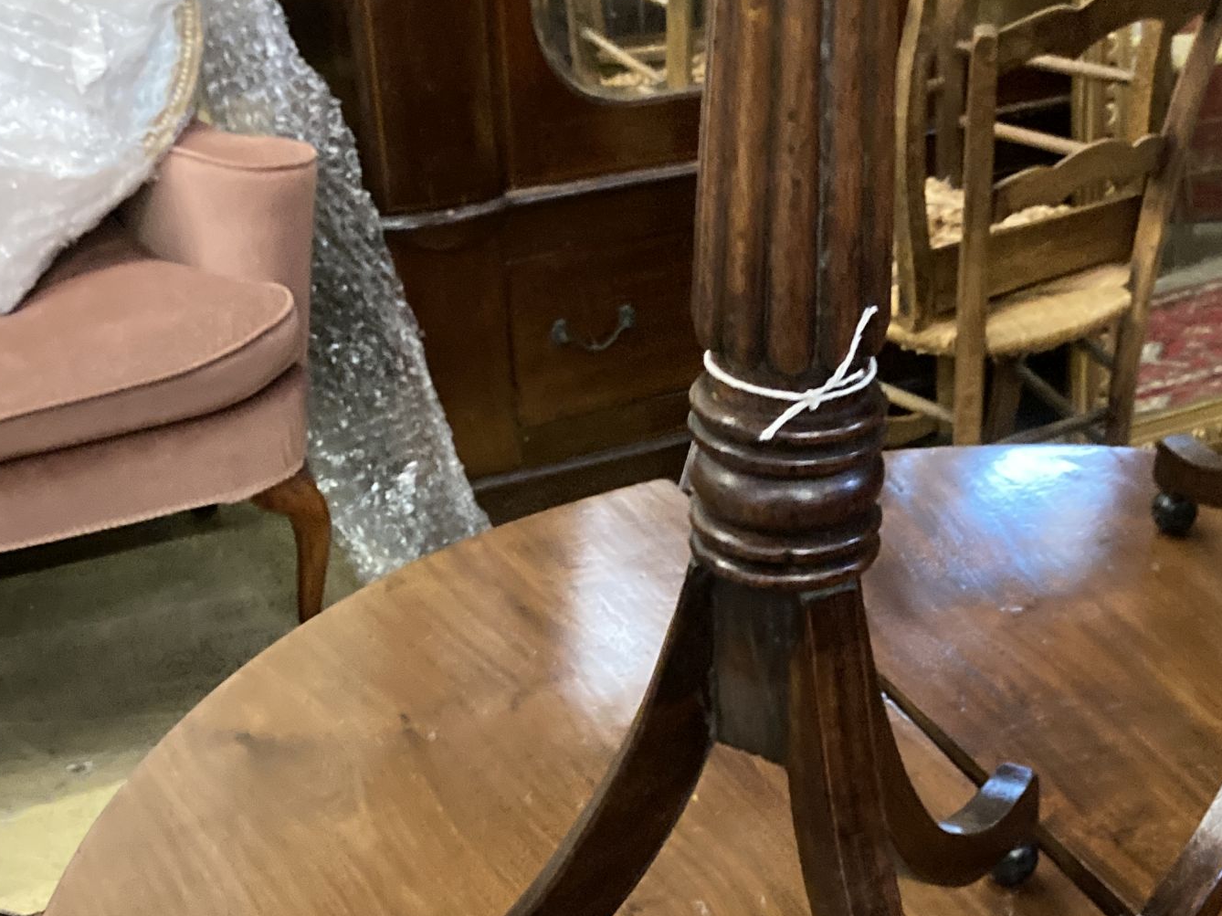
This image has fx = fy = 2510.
In this picture, how far from the camera is the wooden drawer at column 599, row 328?

4.62 m

